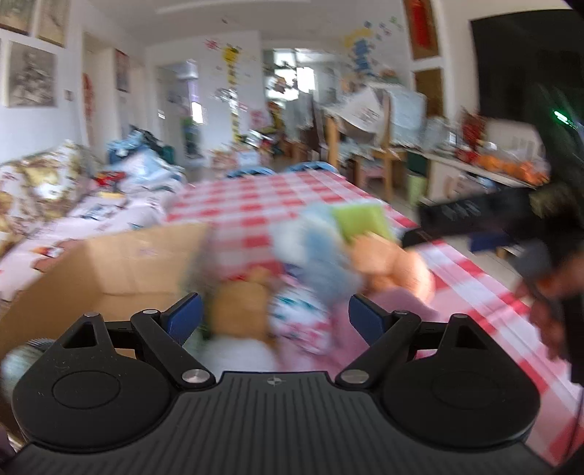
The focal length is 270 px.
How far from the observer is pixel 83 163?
116.1 centimetres

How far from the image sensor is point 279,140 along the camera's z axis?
3759 mm

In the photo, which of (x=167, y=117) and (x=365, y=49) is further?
(x=167, y=117)

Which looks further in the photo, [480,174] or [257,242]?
[480,174]

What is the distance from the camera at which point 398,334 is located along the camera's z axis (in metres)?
0.078

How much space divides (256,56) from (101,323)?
163.32 inches

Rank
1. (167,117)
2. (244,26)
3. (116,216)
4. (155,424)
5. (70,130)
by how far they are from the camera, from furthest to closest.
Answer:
(167,117) > (244,26) > (70,130) > (116,216) > (155,424)

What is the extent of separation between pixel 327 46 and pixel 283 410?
495.0 centimetres

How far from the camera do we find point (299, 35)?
3386 mm

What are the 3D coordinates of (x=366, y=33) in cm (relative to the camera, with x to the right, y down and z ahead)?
(91.5, -203.5, 213.8)

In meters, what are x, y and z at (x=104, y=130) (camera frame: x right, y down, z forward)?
(-1.741, -1.018, 2.198)

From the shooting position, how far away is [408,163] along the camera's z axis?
1.760 metres

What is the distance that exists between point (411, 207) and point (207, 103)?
3.113 m

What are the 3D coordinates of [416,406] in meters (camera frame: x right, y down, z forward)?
(0.031, 0.038, 0.045)

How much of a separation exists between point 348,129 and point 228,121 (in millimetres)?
2296

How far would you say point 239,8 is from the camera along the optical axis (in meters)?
2.270

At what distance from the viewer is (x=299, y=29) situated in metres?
3.130

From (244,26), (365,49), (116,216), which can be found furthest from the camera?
(244,26)

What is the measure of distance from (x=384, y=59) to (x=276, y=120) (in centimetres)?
197.6

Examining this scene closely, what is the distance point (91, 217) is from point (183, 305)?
48.15 inches

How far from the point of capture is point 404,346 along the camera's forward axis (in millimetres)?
74

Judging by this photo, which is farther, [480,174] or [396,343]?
[480,174]

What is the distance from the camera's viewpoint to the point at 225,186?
1.020m
